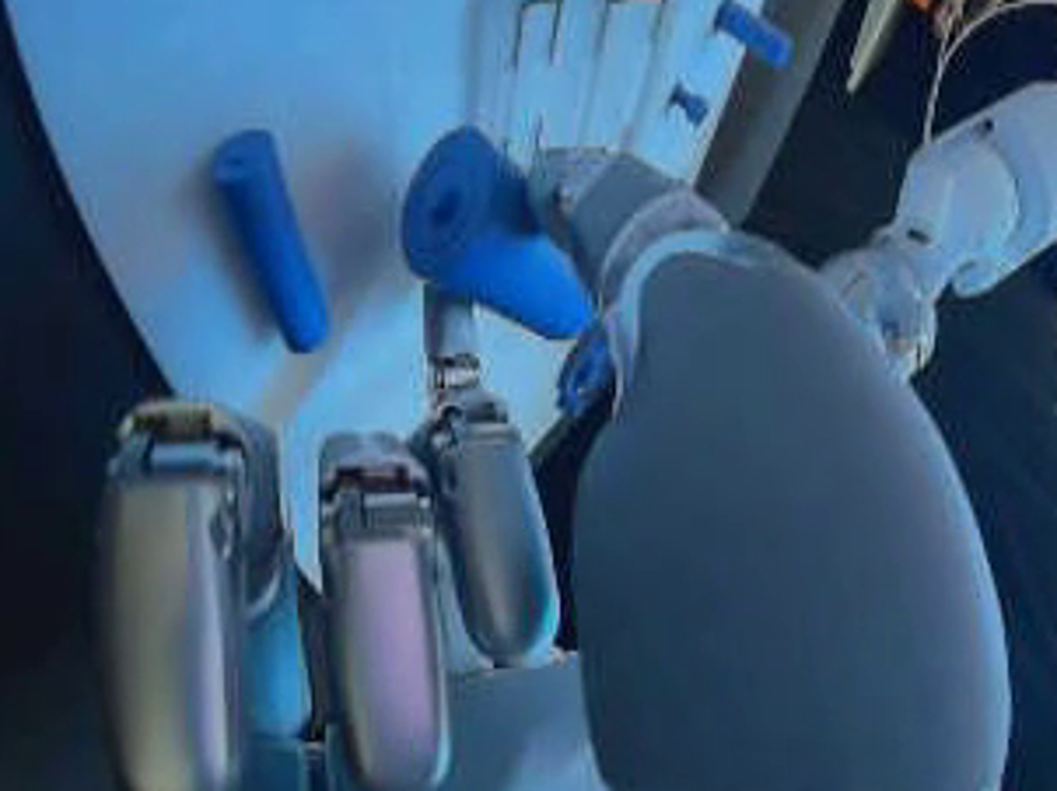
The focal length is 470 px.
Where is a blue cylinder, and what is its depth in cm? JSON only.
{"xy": [271, 236], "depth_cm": 8.9}
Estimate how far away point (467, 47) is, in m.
0.126
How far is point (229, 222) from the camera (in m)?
0.093
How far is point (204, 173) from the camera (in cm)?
8.2
